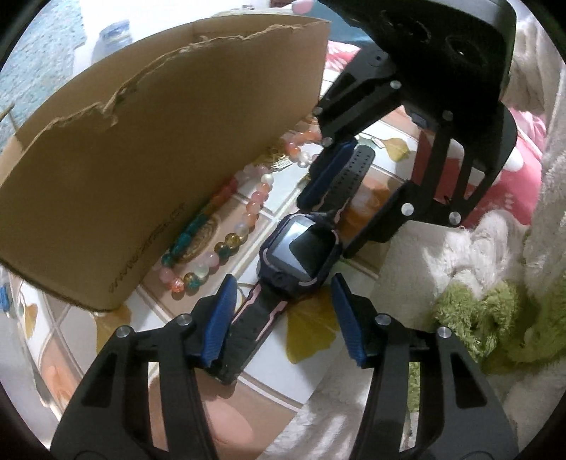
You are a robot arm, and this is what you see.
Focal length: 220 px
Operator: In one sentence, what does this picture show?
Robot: It shows a close view of black gripper parts around a dark watch on a patterned surface, next to a cardboard box and some colorful beads.
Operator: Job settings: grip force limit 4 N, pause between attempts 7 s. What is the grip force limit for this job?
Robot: 4 N
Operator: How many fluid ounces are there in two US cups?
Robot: Two US cups hold 16 US fluid ounces.
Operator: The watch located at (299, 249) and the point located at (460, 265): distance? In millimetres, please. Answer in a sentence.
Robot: It comes to 129 mm.
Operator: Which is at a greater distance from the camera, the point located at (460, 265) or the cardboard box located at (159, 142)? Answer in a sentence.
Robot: I'd go with the point located at (460, 265).
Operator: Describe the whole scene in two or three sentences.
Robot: A dark watch with a dark strap lies on a patterned surface between black gripper fingers. A brown cardboard box stands beside it, with strings of colorful beads along its base. Cream and green fuzzy material lies on the right, with pink fabric behind it.
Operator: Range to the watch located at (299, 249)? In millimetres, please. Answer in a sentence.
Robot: It's roughly 120 mm from the lens.
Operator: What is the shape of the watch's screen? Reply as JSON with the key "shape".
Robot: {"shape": "square"}
